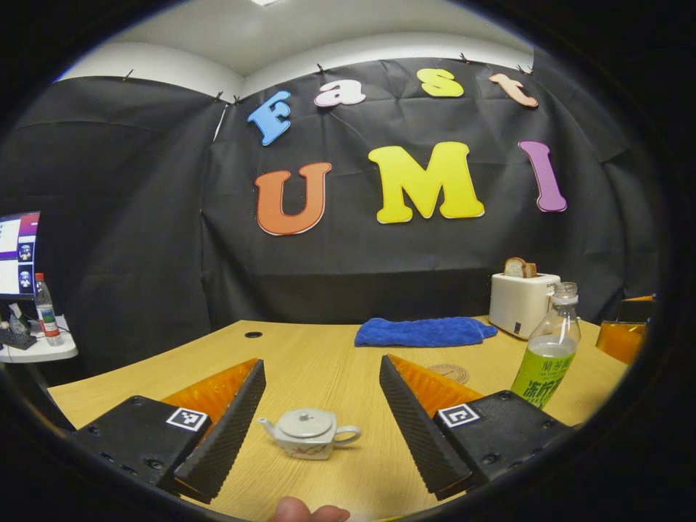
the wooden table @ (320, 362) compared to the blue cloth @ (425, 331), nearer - The wooden table
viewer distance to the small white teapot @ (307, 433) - 14.7 centimeters
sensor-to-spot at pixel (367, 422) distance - 23.1 centimeters
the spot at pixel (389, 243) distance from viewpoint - 66.9 centimeters
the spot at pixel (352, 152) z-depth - 71.6 centimeters
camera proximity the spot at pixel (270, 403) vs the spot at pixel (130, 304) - The spot at pixel (270, 403)
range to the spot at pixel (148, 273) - 61.6 centimeters
